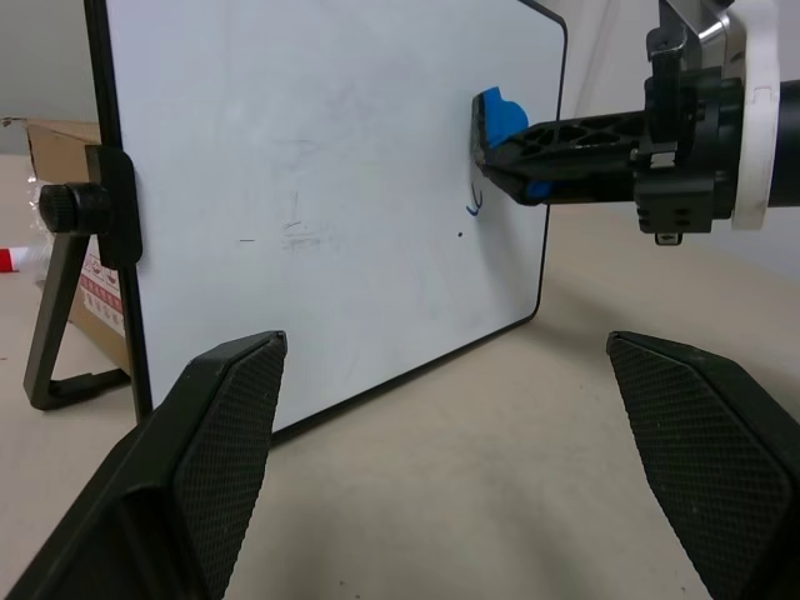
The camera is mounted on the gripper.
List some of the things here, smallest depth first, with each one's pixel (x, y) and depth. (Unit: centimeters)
- whiteboard: [303, 166]; 18.0 cm
- brown cardboard box: [56, 148]; 20.1 cm
- red and white marker: [11, 259]; 32.8 cm

